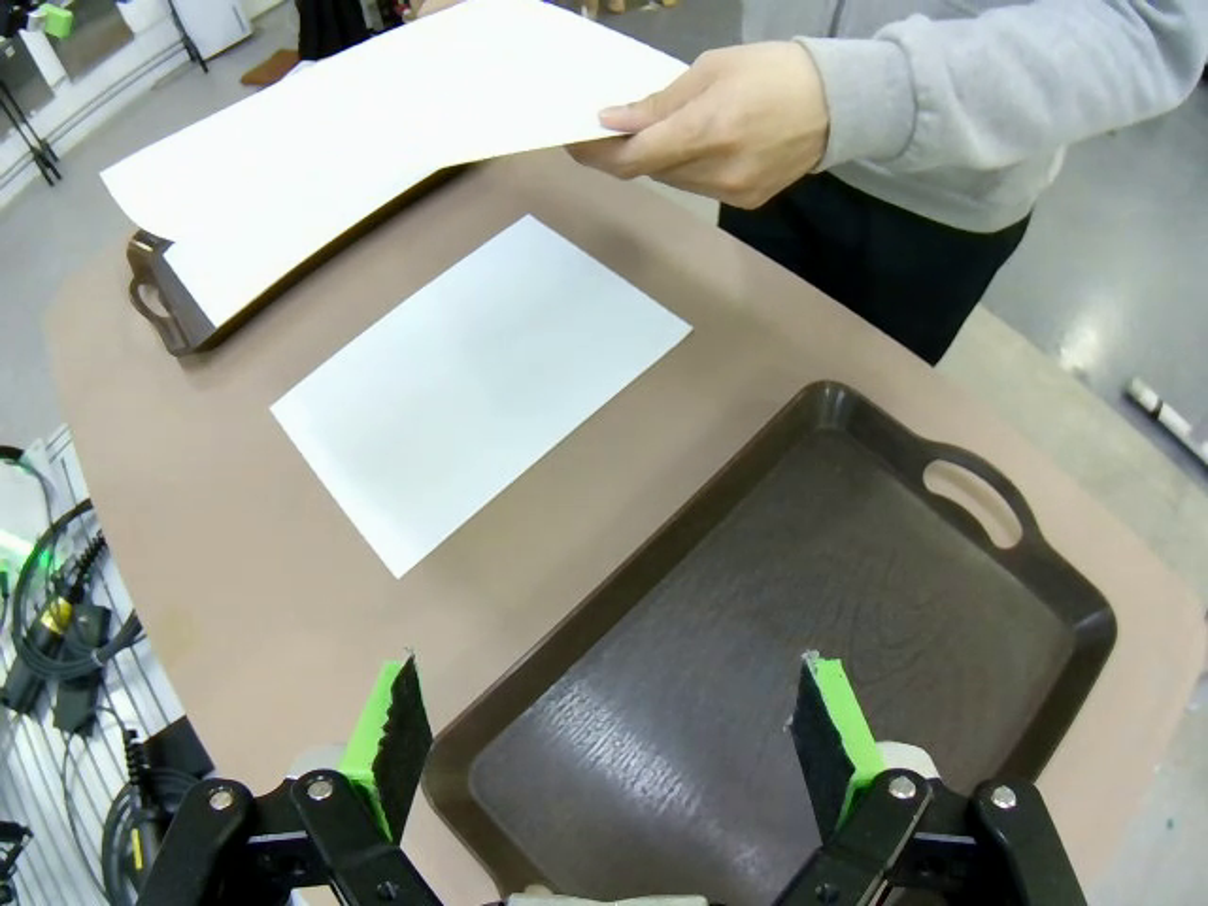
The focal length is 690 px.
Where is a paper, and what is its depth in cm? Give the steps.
Pixel: (435, 410)
Edges: (333, 494), (603, 267)
Size in pixels = sqrt((603 - 333)**2 + (494 - 267)**2) = 353 px
Real size ~ 26.3 cm
Depth = focal length * real size / size in pixels = 690 * 26.3 / 353 = 51.4 cm
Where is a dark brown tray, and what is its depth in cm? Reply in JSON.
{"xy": [623, 765], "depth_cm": 38.0}
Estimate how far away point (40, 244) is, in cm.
231.4
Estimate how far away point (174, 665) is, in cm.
44.3
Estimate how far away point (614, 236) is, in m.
0.53
